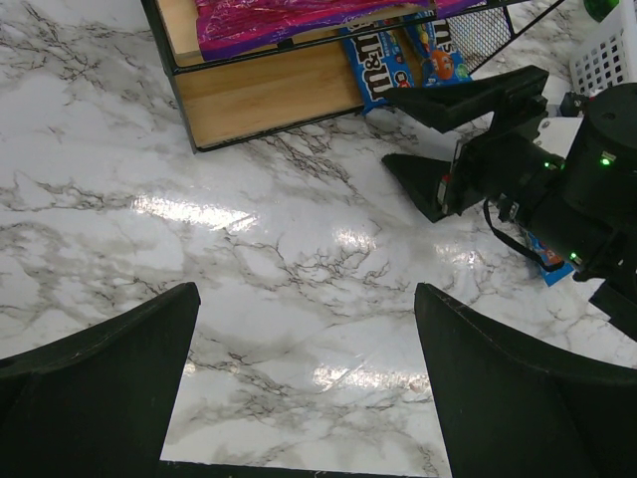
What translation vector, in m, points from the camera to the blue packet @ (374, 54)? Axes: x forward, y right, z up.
0.376, 0.052, 0.184
